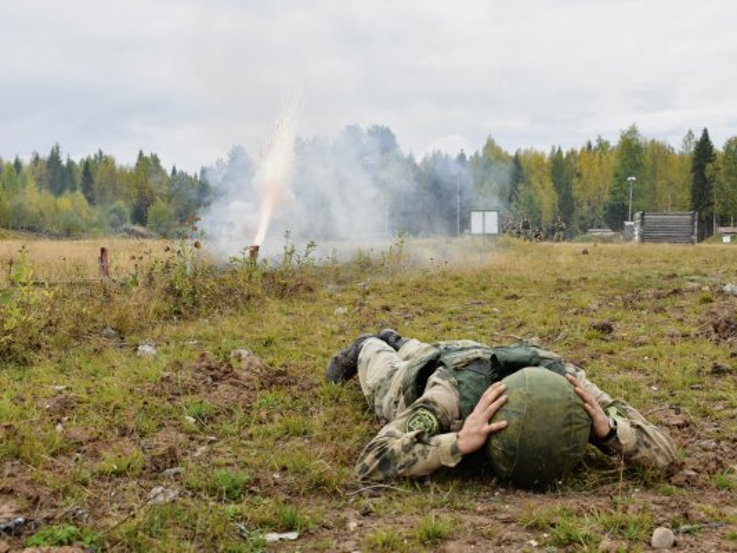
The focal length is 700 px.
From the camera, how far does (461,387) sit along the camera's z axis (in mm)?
4728

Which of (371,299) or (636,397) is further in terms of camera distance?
(371,299)

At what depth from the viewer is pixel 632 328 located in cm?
1024

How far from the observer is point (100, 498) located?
13.4ft

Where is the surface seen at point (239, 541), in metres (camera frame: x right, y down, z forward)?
(-0.67, 1.39, 3.68)

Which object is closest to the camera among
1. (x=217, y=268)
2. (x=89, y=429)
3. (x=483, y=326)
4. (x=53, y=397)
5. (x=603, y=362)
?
(x=89, y=429)

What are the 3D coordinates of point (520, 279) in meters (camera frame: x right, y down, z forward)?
(3.53, 0.08, 16.41)

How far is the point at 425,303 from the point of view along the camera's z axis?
42.9 ft

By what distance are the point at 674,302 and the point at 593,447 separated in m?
8.46

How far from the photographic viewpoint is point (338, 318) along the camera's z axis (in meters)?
11.3

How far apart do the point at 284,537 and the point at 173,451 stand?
140 centimetres

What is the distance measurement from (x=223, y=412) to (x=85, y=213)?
71140 mm

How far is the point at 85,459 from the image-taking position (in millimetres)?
4703

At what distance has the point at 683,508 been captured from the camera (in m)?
4.09

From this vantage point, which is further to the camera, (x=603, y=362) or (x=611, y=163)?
(x=611, y=163)

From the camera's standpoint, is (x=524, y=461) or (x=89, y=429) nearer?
(x=524, y=461)

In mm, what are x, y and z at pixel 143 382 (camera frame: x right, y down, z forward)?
(-2182, 1024, 6789)

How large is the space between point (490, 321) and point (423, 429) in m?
6.90

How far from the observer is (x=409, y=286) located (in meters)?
15.3

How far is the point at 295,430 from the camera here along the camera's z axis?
5.63 m

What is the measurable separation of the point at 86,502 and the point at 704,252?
85.1 feet

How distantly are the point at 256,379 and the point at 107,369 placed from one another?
5.51 feet

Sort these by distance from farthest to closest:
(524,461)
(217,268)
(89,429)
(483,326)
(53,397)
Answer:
(217,268) → (483,326) → (53,397) → (89,429) → (524,461)
